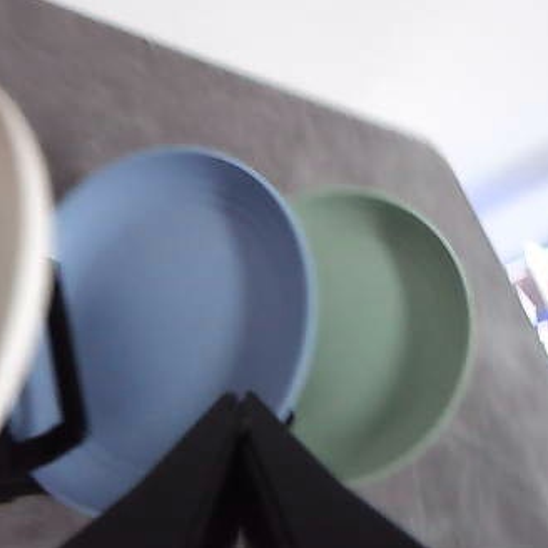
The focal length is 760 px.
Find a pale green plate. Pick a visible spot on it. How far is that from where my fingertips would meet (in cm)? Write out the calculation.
Where the fingertips would meet: at (237, 418), depth ≈ 13.3 cm
Pale green plate: at (393, 323), depth ≈ 49.4 cm
Forward = object depth − fingertip depth = 49.4 − 13.3 = 36.1 cm
Right of the fingertips ≈ 10.1 cm
Down from the fingertips ≈ 1.1 cm
Straight-line distance = √(forward² + right² + down²) = √(36.1² + 10.1² + 1.1²) = 37.5 cm
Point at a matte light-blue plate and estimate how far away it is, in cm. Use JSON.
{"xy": [177, 316], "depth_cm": 42.3}
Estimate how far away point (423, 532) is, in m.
0.628
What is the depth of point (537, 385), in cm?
91.3
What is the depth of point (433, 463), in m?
0.688
